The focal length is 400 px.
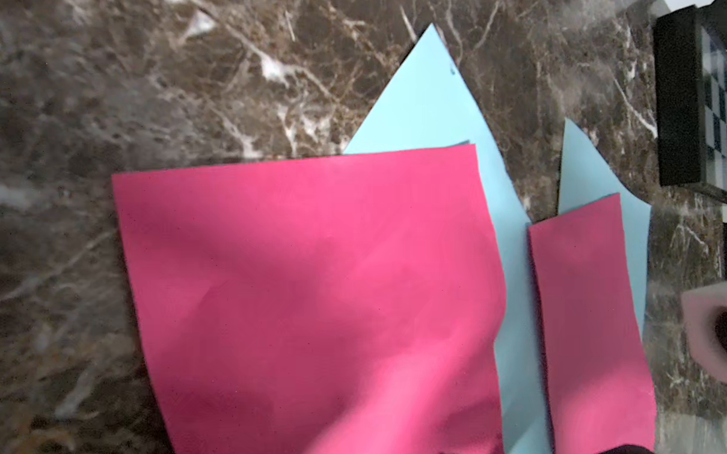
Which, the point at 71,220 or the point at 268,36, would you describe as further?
the point at 268,36

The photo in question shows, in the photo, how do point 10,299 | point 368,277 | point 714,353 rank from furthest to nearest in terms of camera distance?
point 714,353, point 368,277, point 10,299

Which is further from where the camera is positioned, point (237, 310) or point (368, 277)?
point (368, 277)

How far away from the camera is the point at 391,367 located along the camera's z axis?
13.9 centimetres

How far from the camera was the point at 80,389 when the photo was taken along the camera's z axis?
0.250ft

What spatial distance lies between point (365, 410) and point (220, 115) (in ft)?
0.312

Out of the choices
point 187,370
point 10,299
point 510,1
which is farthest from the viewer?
point 510,1

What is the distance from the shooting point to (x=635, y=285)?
0.336 metres

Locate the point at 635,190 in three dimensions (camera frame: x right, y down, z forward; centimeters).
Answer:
(21.0, -2.6, 35.6)

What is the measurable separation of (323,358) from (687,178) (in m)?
0.398

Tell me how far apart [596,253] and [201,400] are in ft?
0.865

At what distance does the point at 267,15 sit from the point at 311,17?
0.66 inches

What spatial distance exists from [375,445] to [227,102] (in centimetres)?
11.0

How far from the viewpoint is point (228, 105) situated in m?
0.106

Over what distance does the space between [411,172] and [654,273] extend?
320 millimetres

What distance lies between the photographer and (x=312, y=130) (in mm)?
126

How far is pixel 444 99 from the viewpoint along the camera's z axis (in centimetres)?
17.6

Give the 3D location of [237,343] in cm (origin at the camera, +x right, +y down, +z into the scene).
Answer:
(-3.4, 2.9, 10.2)

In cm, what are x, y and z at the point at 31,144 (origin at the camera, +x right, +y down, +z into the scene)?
(-6.8, -1.6, 7.4)

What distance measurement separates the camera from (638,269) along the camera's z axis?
13.53 inches

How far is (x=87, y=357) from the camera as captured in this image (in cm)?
7.8

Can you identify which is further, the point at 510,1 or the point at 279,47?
the point at 510,1

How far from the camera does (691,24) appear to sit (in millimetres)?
397
